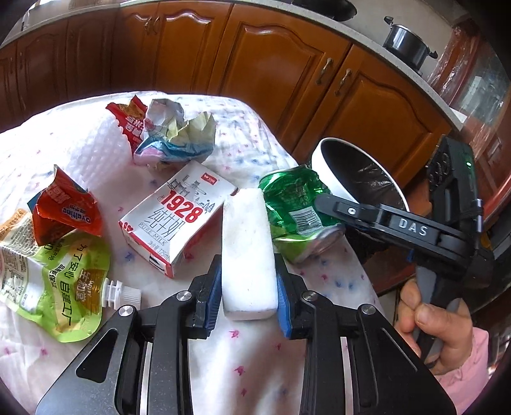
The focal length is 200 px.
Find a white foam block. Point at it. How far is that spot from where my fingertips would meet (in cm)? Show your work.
Where the fingertips would meet: at (245, 261), depth ≈ 13.1 cm
White foam block: at (249, 252), depth ≈ 10.6 cm
Forward = object depth - fingertip depth = 10.6 - 13.1 = -2.5 cm
Right of the fingertips ≈ 0.2 cm
Down from the fingertips ≈ -1.2 cm
Total distance = √(forward² + right² + down²) = √((-2.5)² + 0.2² + (-1.2)²) = 2.8 cm
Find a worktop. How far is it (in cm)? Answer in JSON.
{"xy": [335, 281], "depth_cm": 15.8}
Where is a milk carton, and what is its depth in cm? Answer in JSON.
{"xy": [179, 220], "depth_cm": 12.4}
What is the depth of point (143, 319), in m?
0.066
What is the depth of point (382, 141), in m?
0.528
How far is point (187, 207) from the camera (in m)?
0.133
